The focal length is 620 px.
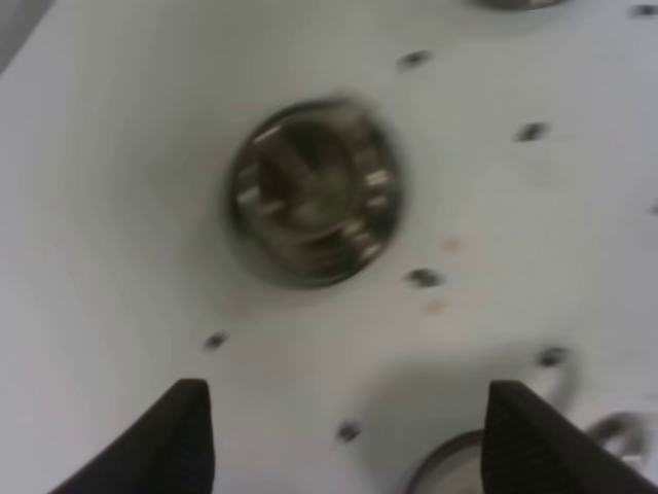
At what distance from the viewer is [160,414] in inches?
3.91

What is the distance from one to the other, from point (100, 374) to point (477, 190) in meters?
0.219

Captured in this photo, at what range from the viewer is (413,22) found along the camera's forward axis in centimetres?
31.8

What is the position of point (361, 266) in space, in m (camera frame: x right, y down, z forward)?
(0.014, 0.007, 0.314)

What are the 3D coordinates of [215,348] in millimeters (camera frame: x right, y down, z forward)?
(-62, 50, 325)

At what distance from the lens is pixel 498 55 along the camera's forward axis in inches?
12.19

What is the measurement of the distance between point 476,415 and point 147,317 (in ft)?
0.576

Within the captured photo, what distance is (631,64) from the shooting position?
0.981 feet

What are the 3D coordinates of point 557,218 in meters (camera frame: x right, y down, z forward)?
(0.107, -0.016, 0.299)

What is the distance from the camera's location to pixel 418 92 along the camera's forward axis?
0.315 metres

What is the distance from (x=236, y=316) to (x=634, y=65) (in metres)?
0.230

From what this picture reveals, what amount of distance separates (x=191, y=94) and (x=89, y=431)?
0.188 meters

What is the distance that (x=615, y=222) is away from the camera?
29.5 centimetres

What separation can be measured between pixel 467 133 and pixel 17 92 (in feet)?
0.821

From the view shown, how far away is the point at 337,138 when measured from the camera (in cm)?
31.9

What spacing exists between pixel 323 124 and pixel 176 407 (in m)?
0.238

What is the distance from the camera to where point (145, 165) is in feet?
1.111

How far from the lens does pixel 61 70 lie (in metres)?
0.351
